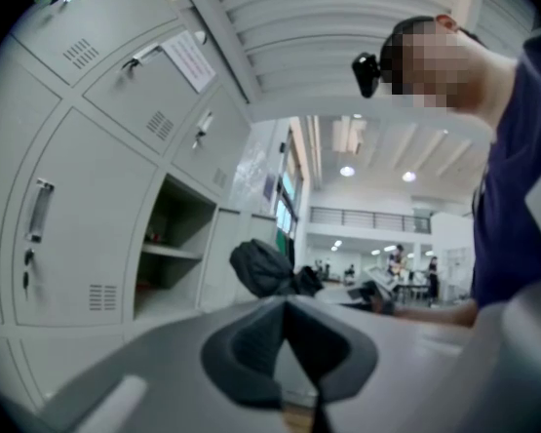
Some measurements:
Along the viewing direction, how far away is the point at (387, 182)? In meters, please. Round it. Maybe 5.12 m.
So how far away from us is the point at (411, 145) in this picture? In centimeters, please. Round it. That's 347 cm.
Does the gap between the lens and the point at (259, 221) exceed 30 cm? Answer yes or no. Yes
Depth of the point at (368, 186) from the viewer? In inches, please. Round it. Close to 214 in.
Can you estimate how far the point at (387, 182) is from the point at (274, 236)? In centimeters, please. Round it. It comes to 689 cm.
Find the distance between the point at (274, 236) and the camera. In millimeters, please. That's 570 mm.
